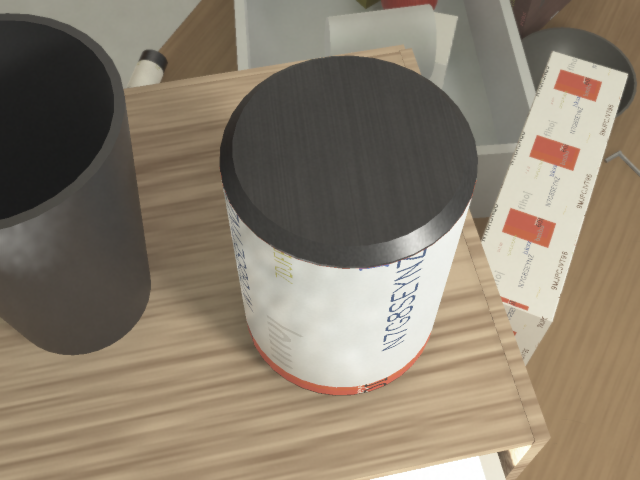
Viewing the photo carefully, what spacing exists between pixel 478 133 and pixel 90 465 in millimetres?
741

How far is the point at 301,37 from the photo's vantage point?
103.1 centimetres

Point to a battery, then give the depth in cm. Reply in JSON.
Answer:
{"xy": [148, 69], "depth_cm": 96.6}

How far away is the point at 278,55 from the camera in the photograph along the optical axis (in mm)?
1016

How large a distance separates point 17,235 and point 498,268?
35.3 cm

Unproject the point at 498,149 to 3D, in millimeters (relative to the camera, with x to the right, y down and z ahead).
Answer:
(174, -88, 802)

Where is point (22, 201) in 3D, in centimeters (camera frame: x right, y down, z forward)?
(-11.3, -1.5, 31.4)

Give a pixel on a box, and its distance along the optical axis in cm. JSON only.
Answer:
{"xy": [549, 191], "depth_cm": 54.5}

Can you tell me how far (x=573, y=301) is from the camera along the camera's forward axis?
85.4 centimetres

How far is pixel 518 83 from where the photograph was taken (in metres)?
0.858

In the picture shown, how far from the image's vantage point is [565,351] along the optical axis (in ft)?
2.711

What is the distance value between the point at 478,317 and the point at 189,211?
5.05 inches

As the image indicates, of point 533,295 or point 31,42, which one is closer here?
point 31,42

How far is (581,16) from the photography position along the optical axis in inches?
41.55

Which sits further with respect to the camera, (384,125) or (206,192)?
(206,192)

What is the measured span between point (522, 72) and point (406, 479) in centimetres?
53.1

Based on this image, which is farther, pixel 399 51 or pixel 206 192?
pixel 399 51

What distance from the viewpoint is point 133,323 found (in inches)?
12.66

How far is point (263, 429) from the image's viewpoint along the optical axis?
30.4 cm
